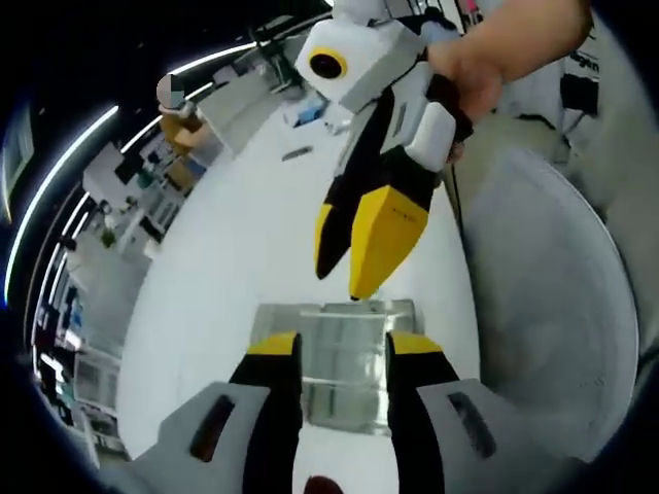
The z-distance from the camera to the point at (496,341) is 20.2 cm.
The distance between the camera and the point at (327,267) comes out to 15.6 cm.
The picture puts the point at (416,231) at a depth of 9.2 cm.
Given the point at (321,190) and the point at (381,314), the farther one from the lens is the point at (321,190).
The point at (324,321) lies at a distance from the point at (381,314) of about 7.6 cm.
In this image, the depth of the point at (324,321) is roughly 26.9 cm.
